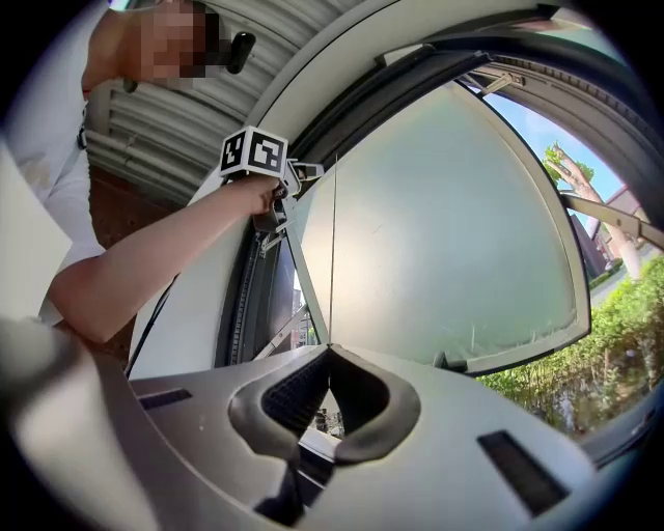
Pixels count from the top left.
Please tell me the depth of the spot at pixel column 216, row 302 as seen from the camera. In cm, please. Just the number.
40.9
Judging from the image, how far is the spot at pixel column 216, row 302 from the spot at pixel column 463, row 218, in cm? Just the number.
70.7
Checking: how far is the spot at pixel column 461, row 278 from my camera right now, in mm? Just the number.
304
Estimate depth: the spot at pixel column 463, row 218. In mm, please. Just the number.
295
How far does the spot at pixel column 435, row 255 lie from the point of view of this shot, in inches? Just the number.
13.4
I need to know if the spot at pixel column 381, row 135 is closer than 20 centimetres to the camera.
no
